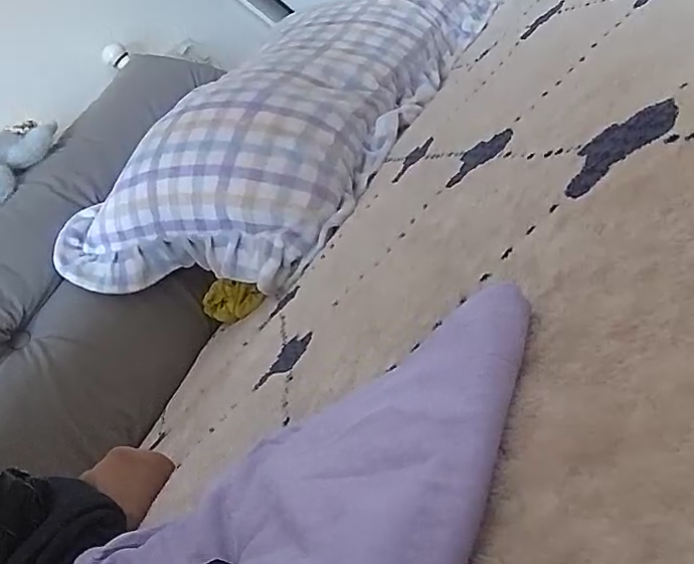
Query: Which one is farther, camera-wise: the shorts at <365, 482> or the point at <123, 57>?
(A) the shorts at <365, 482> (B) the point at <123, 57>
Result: B
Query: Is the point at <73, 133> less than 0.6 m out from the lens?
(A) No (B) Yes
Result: A
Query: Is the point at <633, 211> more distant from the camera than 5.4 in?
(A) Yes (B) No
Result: A
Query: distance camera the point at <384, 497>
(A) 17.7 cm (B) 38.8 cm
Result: A
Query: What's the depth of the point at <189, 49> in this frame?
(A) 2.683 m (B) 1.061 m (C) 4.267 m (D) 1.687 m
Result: D
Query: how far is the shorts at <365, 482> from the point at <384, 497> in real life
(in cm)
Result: 1.1 cm
